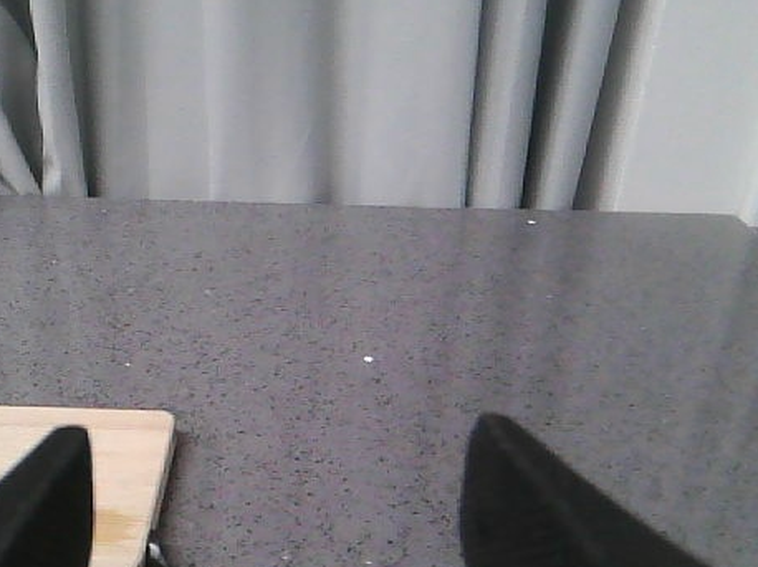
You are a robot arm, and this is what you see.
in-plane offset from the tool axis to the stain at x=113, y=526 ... 3.0 inches to the left, 6.9 inches down.
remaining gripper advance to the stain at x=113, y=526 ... 8.2 inches.
